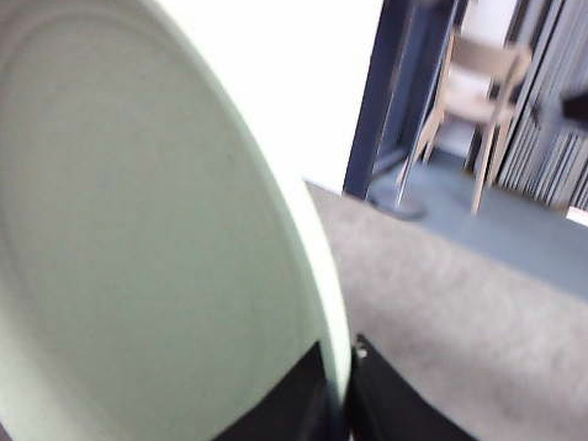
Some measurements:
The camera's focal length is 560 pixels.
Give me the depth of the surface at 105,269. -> 6.9 in.
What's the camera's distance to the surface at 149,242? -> 6.2 in.
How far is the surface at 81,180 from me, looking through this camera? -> 6.6 in.
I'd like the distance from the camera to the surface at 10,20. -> 6.2 in.
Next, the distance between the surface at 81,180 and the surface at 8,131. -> 1.3 in.
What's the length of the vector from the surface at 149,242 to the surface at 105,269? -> 1.0 in.
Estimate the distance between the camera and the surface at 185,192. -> 5.7 in.
